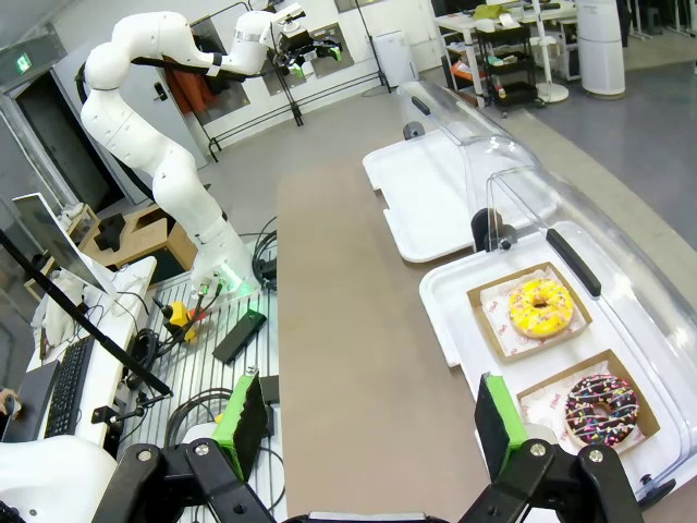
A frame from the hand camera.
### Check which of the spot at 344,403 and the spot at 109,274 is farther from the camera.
the spot at 109,274

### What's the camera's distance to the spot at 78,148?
376.5 cm

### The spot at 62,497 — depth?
26.6 cm

